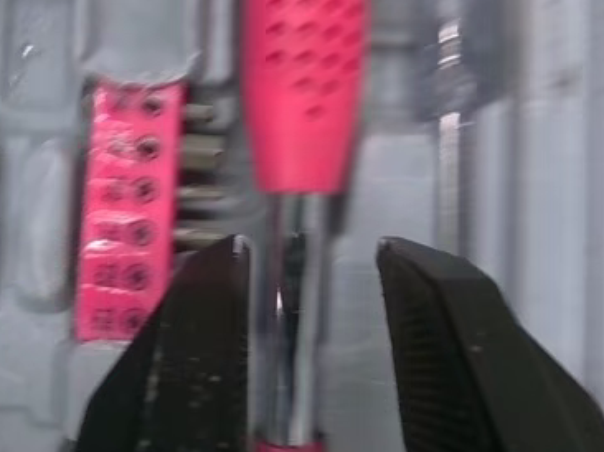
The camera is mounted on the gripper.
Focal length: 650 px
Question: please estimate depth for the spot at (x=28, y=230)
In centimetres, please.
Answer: 11.5 centimetres.

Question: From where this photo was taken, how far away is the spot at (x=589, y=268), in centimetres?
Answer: Somewhere near 12.0 centimetres.

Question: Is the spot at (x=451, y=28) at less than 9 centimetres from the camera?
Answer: No

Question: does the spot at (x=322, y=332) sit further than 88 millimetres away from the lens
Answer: Yes

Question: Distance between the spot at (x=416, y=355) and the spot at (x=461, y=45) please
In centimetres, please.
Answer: That's roughly 6.8 centimetres.

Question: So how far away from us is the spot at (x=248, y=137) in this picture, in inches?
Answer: 4.7 inches, roughly.

